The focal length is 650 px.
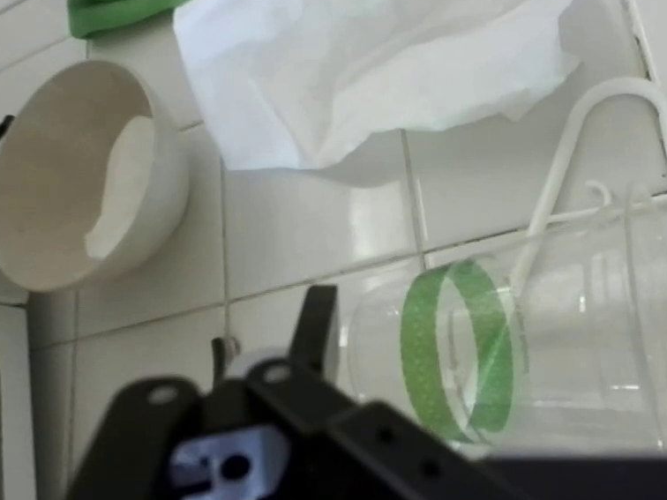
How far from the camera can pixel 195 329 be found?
35.6cm

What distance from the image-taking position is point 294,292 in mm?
330

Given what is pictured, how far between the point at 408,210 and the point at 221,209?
114 millimetres

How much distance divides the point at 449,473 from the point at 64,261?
0.324 metres

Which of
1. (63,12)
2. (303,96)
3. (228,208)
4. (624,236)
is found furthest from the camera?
(63,12)

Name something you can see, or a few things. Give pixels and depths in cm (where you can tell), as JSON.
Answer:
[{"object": "clear cup", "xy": [592, 376]}, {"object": "crumpled paper towel", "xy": [397, 65], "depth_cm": 31.0}]

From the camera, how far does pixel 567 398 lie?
0.824 ft

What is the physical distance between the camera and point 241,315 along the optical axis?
13.50 inches

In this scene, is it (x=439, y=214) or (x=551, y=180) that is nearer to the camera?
(x=551, y=180)

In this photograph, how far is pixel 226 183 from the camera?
37.0 centimetres

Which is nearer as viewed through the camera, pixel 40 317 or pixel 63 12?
pixel 40 317

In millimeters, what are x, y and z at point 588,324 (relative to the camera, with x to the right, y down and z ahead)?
(103, 30, 253)

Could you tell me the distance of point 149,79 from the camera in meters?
0.429

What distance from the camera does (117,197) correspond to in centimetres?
38.7

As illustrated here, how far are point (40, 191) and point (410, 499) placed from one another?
0.351m

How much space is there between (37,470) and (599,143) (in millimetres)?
349

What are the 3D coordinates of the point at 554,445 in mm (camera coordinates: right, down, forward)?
(87, 77, 250)

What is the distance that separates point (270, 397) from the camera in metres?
0.110
